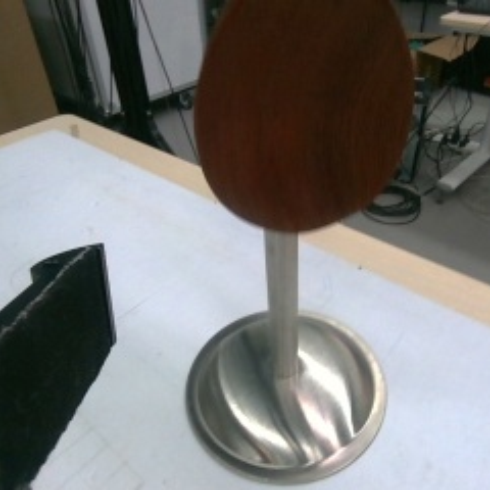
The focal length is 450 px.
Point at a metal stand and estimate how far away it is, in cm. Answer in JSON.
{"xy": [286, 393], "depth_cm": 30.5}
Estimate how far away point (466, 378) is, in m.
0.323
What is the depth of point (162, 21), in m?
2.281
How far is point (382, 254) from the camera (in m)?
0.469
